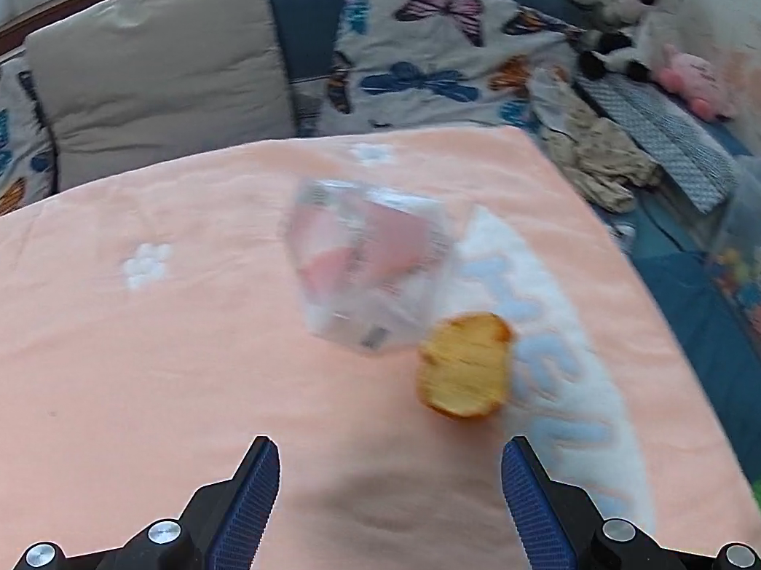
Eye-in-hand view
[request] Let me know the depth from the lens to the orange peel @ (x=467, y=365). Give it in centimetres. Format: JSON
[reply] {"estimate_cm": 23.1}
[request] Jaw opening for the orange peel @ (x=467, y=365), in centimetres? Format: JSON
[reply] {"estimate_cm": 4.9}
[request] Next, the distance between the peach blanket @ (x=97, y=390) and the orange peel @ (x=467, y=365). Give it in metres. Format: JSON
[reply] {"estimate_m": 0.218}
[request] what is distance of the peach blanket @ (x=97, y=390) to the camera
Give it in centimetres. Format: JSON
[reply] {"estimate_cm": 23.1}
